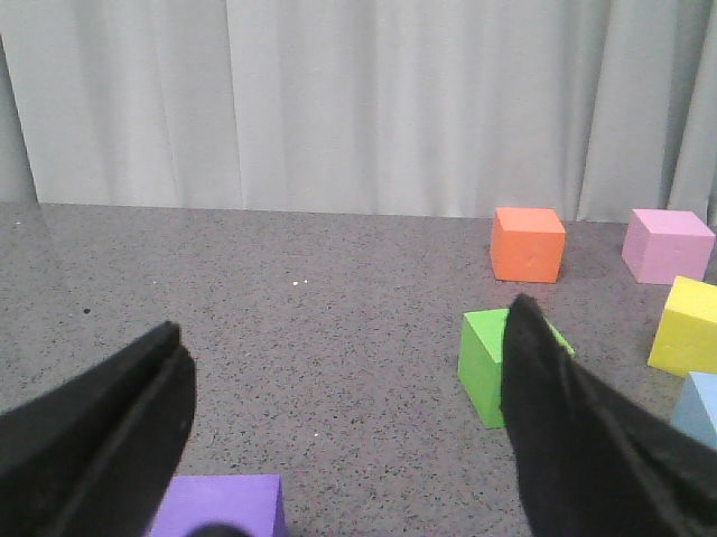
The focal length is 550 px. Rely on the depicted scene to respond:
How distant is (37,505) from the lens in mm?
64

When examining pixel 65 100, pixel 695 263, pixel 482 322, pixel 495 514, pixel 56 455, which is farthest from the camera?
pixel 65 100

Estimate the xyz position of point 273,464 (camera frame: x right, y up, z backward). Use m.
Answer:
(-0.058, -0.150, -0.375)

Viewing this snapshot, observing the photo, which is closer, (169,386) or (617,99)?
(169,386)

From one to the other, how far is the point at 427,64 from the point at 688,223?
0.334m

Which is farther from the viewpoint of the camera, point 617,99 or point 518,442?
point 617,99

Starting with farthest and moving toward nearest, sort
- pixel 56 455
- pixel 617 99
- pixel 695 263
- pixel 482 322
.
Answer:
pixel 617 99
pixel 695 263
pixel 482 322
pixel 56 455

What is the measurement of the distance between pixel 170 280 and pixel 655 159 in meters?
0.587

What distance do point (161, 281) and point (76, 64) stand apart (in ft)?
1.025

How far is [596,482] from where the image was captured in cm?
7.9

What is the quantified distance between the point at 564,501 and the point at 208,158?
694 mm

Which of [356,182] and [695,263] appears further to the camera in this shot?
[356,182]

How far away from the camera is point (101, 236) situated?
680mm

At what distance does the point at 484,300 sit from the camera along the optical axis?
555 mm

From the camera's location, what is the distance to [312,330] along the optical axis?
510 millimetres

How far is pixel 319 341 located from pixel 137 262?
0.260 m

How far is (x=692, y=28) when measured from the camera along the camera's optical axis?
24.08 inches

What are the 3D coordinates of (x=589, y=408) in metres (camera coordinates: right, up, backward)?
(0.034, -0.024, -0.082)

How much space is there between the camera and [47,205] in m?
0.763

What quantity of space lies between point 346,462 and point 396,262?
0.283 m

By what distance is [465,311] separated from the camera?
1.763 ft

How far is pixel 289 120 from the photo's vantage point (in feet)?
2.270

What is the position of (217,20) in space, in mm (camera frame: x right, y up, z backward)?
(-166, 261, -648)
